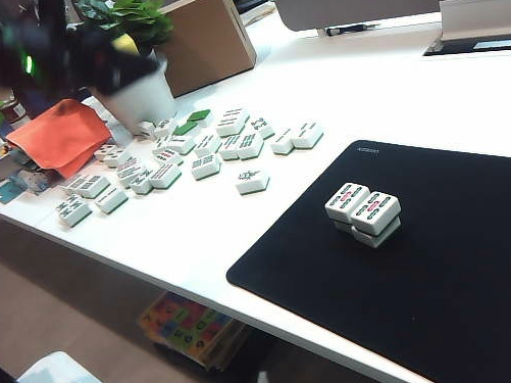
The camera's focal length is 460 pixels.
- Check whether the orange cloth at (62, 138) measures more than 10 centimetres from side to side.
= yes
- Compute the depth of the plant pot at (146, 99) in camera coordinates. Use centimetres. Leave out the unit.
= 93
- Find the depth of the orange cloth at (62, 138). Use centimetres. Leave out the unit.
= 93
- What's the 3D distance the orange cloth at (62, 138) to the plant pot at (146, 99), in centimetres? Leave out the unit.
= 18
